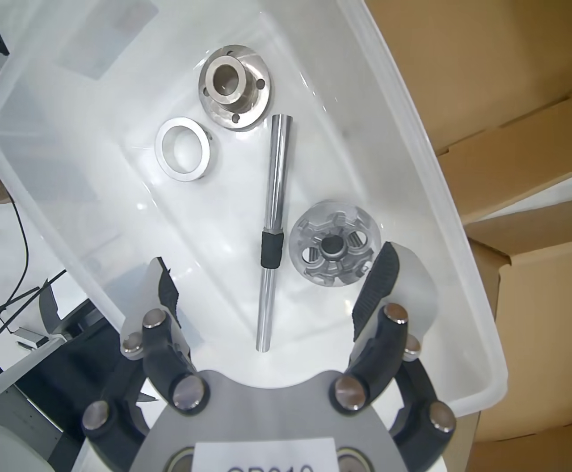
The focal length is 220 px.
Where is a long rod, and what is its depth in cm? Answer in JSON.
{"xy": [280, 122], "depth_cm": 16.2}
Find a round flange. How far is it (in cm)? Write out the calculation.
Pixel: (235, 77)
Edge pixels: (228, 128), (240, 45)
Size in the image = √((240 - 228)² + (128 - 45)²) = 84 px
True size ≈ 6.0 cm
Depth = focal length × true size / size in the image = 220 × 6.0 / 84 = 15.7 cm
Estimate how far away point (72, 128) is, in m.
0.19
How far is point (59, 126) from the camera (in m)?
0.20
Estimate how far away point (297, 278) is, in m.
0.21
